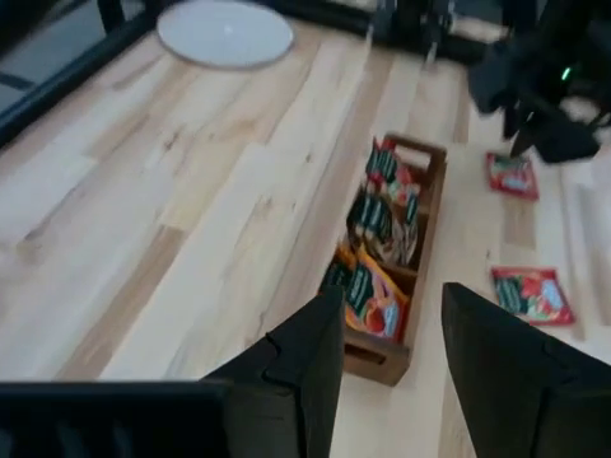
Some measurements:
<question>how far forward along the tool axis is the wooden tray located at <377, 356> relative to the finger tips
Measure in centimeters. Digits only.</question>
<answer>17.1</answer>
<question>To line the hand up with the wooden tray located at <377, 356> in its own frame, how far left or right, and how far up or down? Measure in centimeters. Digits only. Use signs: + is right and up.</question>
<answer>[0.3, -14.4]</answer>
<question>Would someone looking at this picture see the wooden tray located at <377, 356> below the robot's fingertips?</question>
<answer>yes</answer>
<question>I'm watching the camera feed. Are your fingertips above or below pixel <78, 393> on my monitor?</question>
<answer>above</answer>
